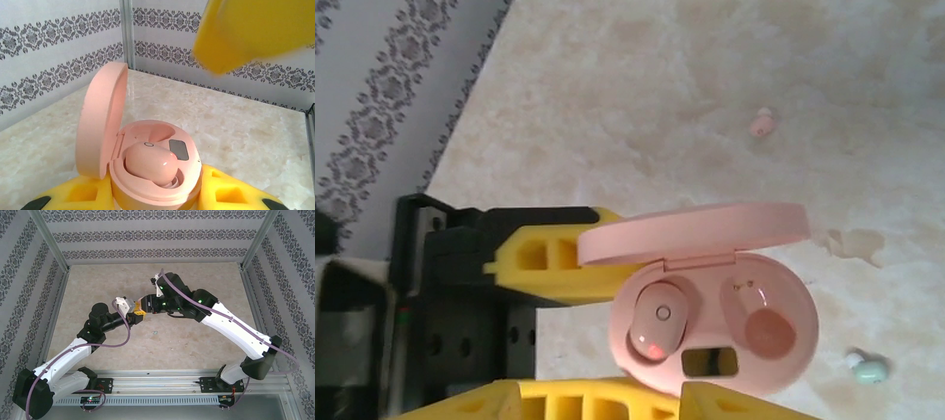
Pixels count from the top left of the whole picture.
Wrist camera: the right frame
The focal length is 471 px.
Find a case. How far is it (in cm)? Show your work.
Location: (723, 359)
Edges: (611, 313), (807, 293)
Span in the image = √((807 − 611)² + (313 − 293)²) = 197 px
Physical span ≈ 5.5 cm
Distance from the camera = focal length × physical span ÷ span in the image = 471 × 5.5 ÷ 197 = 13.1 cm
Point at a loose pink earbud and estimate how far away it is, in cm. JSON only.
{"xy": [763, 122], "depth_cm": 42.0}
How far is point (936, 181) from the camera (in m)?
0.345
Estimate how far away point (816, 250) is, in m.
0.376
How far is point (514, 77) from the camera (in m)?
0.614
